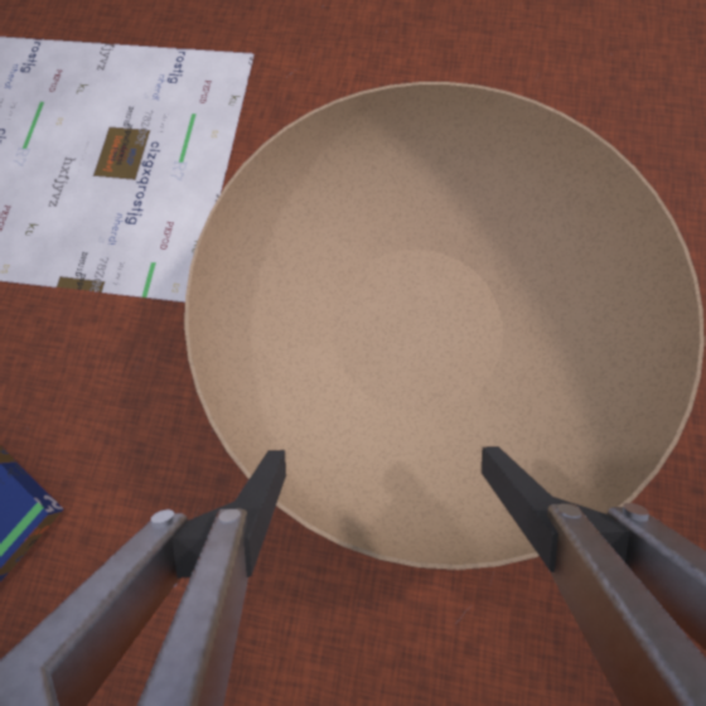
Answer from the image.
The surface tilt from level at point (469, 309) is 0°.
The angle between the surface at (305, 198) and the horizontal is 43°.
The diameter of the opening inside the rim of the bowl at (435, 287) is 23.3cm.
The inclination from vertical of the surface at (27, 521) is 90°.
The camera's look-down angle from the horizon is 77°.
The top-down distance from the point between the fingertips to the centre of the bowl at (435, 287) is 8.0cm.
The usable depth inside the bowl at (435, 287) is 6.2cm.
